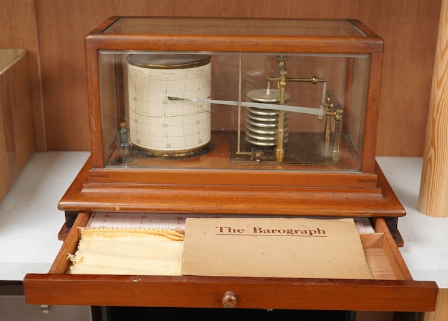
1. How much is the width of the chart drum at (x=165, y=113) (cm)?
Close to 8.5 centimeters.
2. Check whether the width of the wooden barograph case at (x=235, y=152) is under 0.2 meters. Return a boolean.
False
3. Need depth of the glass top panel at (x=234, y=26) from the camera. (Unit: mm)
Somewhere near 1036 millimeters.
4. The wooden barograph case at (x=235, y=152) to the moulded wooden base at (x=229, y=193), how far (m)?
Roughly 0.063 meters.
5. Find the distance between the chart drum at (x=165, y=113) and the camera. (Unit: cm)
The chart drum at (x=165, y=113) sits about 101.9 centimeters away.
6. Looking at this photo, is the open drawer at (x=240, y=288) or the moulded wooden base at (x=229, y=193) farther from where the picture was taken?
The moulded wooden base sits farther back.
